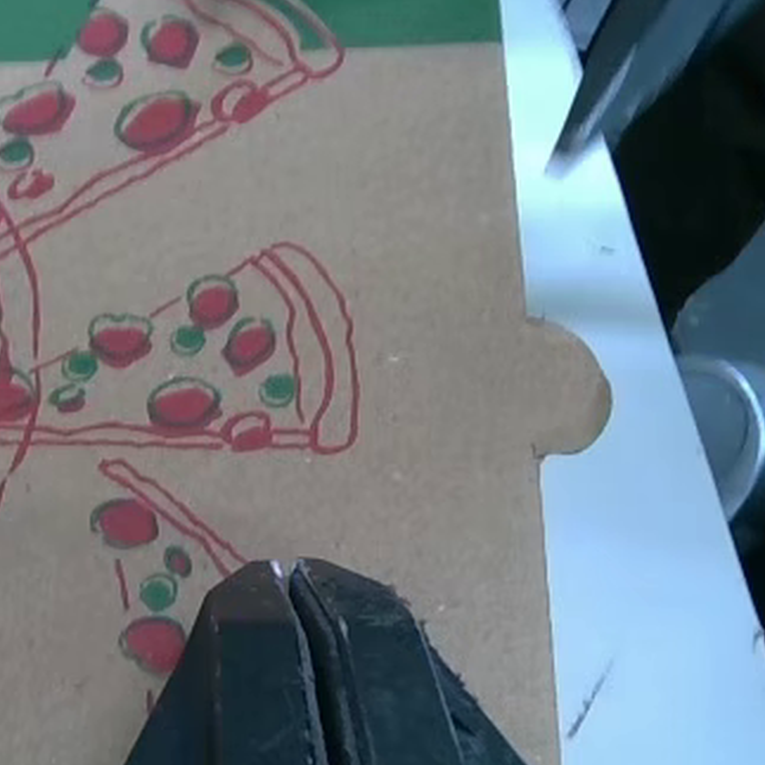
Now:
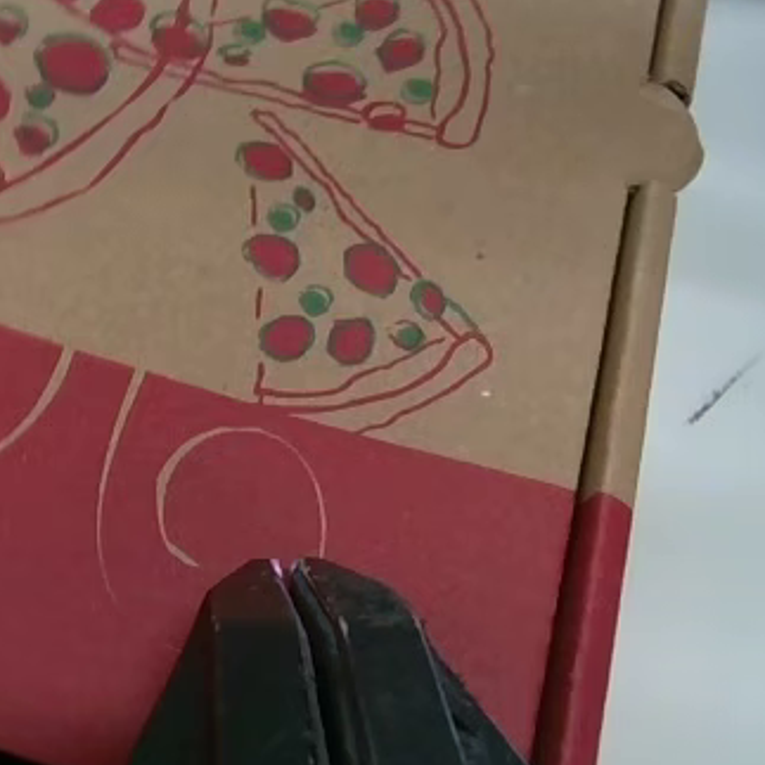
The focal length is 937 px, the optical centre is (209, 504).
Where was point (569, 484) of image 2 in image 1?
out of view
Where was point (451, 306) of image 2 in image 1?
hidden
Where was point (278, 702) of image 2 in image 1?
on the gripper
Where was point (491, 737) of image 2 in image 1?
on the gripper
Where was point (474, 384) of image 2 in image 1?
out of view
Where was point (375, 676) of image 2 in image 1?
on the gripper
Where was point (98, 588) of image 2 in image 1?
out of view
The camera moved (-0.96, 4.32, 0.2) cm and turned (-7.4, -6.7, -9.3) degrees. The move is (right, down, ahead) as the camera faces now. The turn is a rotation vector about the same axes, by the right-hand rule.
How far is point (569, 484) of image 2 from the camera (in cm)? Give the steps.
Match in image 1: out of view, so can't triangulate
Depth ≈ 11.1 cm
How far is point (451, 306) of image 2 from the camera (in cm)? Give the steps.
Match in image 1: hidden, so can't triangulate
Depth ≈ 11.7 cm
